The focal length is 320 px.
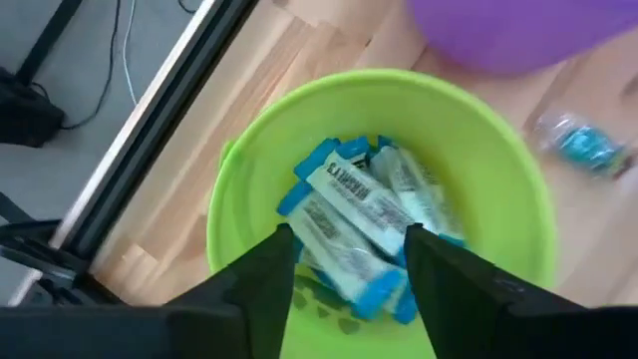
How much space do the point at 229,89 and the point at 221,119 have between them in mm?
26

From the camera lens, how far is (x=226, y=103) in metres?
0.267

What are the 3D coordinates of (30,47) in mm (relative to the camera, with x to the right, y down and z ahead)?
(-1137, -528, 1249)

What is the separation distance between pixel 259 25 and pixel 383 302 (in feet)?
0.757

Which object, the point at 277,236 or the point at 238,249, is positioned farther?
the point at 238,249

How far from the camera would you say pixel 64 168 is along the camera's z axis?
47.99 inches

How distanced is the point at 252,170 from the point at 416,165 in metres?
0.106

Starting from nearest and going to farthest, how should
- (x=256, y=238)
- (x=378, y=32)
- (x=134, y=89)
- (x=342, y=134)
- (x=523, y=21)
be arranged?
(x=523, y=21) → (x=256, y=238) → (x=342, y=134) → (x=378, y=32) → (x=134, y=89)

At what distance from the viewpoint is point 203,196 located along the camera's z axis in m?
0.268

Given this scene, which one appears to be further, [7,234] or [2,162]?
[2,162]

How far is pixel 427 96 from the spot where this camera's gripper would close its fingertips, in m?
0.078

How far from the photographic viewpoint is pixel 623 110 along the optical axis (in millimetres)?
234

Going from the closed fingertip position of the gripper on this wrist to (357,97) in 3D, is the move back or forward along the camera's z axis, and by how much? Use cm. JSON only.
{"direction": "forward", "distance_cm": 4.8}

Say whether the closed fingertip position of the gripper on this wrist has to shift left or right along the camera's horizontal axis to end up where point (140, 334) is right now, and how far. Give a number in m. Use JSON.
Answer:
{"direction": "left", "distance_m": 0.030}

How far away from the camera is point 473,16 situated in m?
0.162

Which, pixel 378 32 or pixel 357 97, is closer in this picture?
pixel 357 97

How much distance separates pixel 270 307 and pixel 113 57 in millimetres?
1461

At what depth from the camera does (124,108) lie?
119.7cm

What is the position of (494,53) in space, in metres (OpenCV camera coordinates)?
(0.103, -0.077, 0.191)

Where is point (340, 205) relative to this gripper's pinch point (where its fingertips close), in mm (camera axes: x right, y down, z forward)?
(2, -5, 93)

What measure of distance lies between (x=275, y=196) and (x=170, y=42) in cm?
122.6

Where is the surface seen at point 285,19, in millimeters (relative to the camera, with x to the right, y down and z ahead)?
(-30, -133, 262)

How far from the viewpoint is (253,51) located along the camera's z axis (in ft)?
0.869

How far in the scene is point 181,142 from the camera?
0.271m

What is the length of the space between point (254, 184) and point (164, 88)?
0.477 ft

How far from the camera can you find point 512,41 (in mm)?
168

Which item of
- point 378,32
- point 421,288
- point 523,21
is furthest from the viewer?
point 378,32
